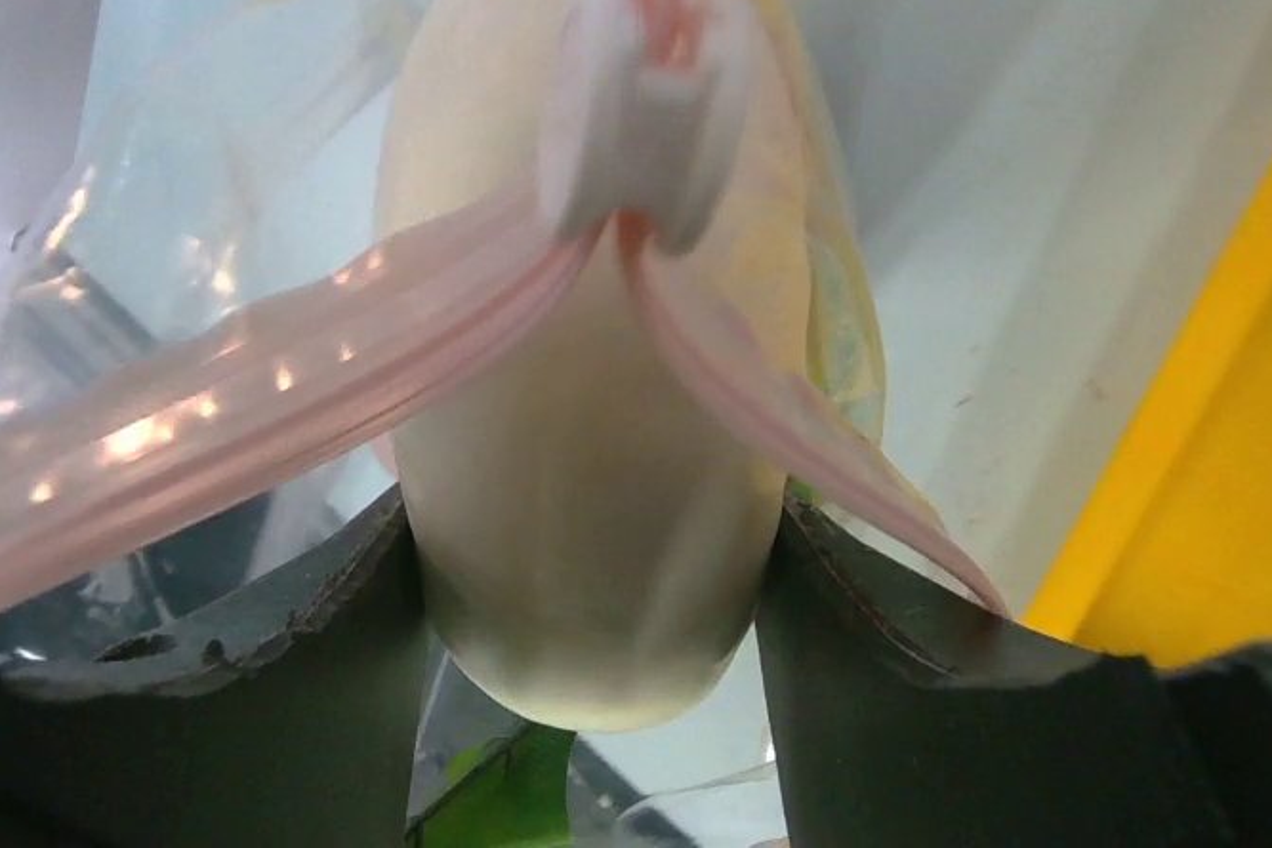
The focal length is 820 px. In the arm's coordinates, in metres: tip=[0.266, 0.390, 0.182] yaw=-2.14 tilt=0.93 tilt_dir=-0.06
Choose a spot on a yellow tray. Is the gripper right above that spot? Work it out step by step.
Yellow tray: pixel (1236, 542)
Going straight down, the gripper lands at: (853, 402)
Gap right in the picture ≈ 0.110 m
Gap up in the picture ≈ -0.033 m
Picture right, in the arm's axes = (cos(yaw), sin(yaw)) = (cos(-2.14), sin(-2.14)) = (-0.539, -0.842)
Picture up, in the arm's axes = (-sin(yaw), cos(yaw)) = (0.842, -0.539)
Move = gap right × picture right + gap up × picture up = 0.110 × (-0.539, -0.842) + (-0.033) × (0.842, -0.539) = (-0.087, -0.075) m
Target = tip + move = (0.266, 0.390) + (-0.087, -0.075) = (0.179, 0.315) m
Length of the move = √((-0.087)² + (-0.075)²) = 0.115 m
Lined up (within 0.02 m)? 0.115 ≥ 0.02, so no
